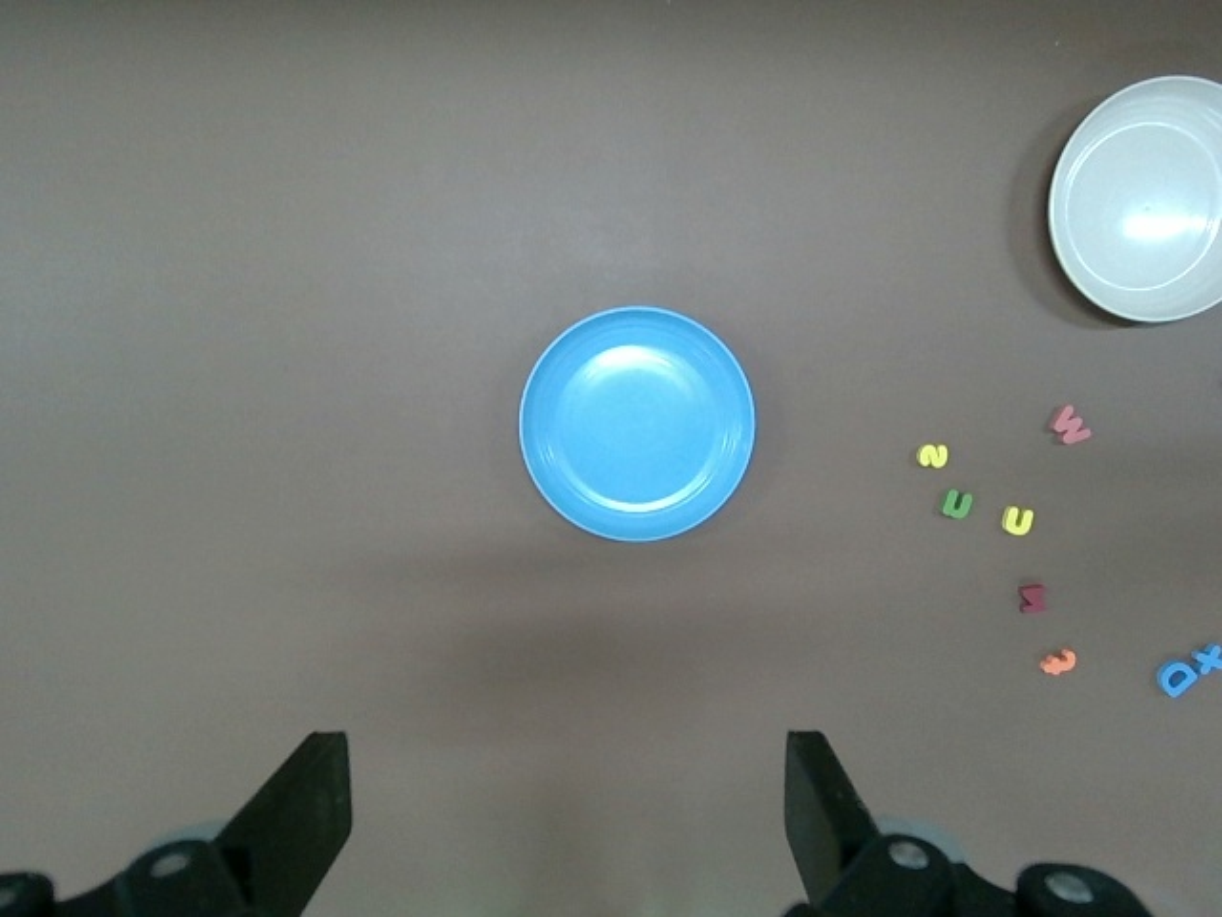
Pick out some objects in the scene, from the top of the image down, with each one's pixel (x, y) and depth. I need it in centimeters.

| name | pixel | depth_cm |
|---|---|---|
| white plate | [1135, 203] | 62.7 |
| blue plate | [636, 423] | 64.2 |

